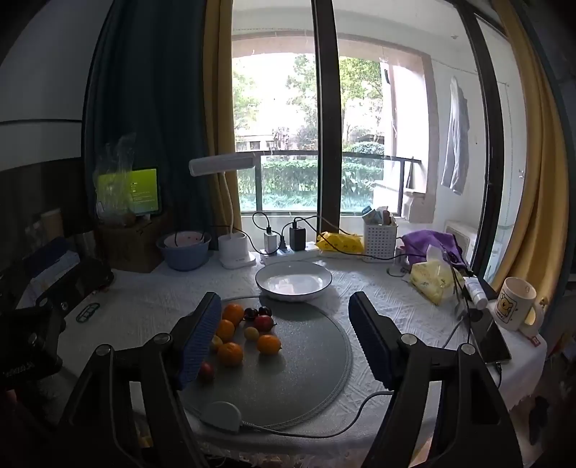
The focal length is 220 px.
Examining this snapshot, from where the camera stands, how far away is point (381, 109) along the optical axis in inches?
74.51

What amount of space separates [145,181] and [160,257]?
10.85 inches

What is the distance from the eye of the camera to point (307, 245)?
718 mm

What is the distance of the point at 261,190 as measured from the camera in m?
2.091

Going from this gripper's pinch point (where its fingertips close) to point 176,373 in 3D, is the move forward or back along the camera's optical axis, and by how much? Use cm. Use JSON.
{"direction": "back", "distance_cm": 6.8}

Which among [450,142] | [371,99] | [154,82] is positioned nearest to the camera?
[154,82]

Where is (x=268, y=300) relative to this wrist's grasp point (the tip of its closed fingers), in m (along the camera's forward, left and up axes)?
(0.335, 0.036, -0.105)

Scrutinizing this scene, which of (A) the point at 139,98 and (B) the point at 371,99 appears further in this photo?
(B) the point at 371,99

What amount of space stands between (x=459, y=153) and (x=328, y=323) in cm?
145.6

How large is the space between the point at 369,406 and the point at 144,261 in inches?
24.45

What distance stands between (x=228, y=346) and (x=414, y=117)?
2.553 m

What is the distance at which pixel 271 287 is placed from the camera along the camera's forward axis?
511 millimetres

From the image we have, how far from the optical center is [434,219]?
204.3cm

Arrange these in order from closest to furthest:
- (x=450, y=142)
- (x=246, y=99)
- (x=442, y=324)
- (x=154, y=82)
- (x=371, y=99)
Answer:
(x=442, y=324), (x=154, y=82), (x=246, y=99), (x=450, y=142), (x=371, y=99)

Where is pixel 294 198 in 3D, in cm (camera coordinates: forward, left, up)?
(210.8, -9.6, 35.6)

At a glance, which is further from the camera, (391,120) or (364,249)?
(391,120)

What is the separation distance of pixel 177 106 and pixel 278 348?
723mm

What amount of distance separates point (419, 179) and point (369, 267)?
6.606ft

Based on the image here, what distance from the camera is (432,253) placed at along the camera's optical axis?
443mm

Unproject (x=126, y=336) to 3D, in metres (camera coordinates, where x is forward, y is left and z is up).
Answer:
(0.312, 0.303, -0.193)

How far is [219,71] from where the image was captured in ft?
1.559

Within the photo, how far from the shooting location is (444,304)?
0.385m

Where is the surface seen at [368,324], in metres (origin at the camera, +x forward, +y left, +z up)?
(0.086, -0.037, -0.039)

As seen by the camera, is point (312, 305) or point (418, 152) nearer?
point (312, 305)

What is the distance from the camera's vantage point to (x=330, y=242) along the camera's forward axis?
65.3 cm

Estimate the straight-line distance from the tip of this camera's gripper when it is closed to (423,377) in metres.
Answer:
0.091

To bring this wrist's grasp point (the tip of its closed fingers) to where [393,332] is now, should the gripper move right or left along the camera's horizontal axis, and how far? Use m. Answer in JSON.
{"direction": "right", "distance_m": 0.044}
